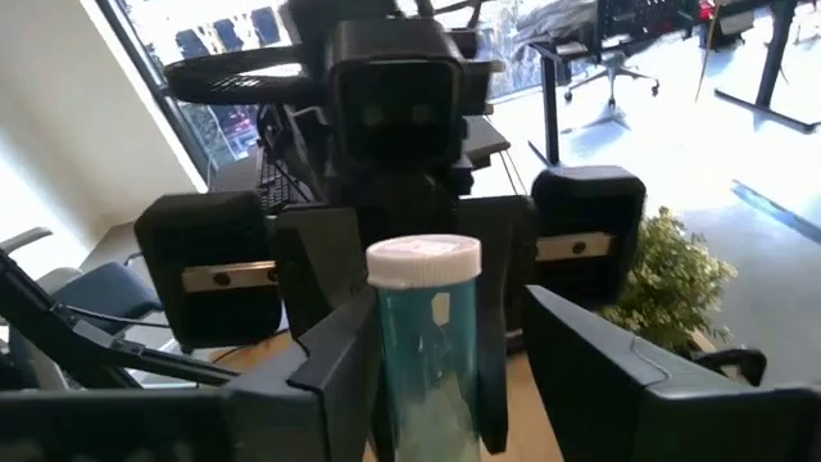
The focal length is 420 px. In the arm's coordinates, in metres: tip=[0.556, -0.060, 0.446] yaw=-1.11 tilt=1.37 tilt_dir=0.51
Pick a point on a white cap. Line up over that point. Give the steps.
White cap: at (426, 261)
Where the gripper would land: (459, 303)
Offset right in the picture ≈ -0.004 m
Offset up in the picture ≈ -0.010 m (measured parallel to the ground, though from here the point appears above the landing spot)
Picture right, in the arm's axes = (cos(yaw), sin(yaw)) = (cos(-1.11), sin(-1.11)) = (0.445, -0.896)
Picture up, in the arm's axes = (-sin(yaw), cos(yaw)) = (0.896, 0.445)
Move = offset right * picture right + offset up * picture up = -0.004 * (0.445, -0.896) + (-0.010) * (0.896, 0.445) = (-0.011, -0.001) m
Target = tip + move = (0.556, -0.060) + (-0.011, -0.001) = (0.545, -0.061) m
Length of the move = sqrt((-0.011)^2 + (-0.001)^2) = 0.011 m
Lined up already (within 0.02 m)? 0.011 < 0.02, so yes
